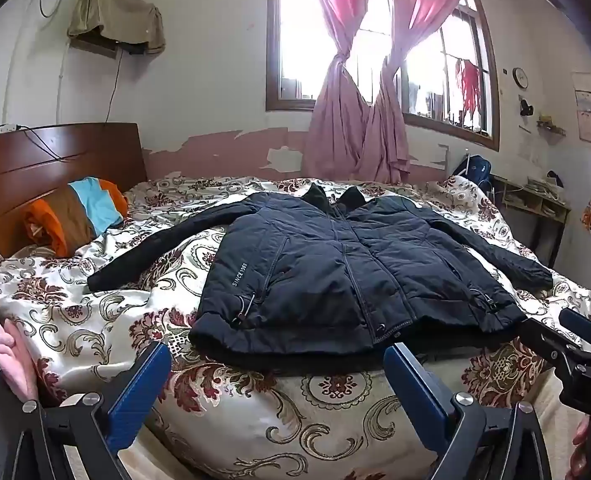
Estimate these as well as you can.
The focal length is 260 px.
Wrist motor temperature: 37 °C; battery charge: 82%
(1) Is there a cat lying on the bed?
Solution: No, there is no cat.
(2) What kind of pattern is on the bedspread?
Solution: Floral and scroll pattern
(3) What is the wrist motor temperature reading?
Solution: 37 °C
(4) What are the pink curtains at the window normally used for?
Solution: Blocking light and giving privacy
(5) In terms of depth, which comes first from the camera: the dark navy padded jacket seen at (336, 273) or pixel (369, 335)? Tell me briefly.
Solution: It looks like pixel (369, 335) is nearer.
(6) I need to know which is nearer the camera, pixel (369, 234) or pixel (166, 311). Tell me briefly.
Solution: Pixel (166, 311) is closest.
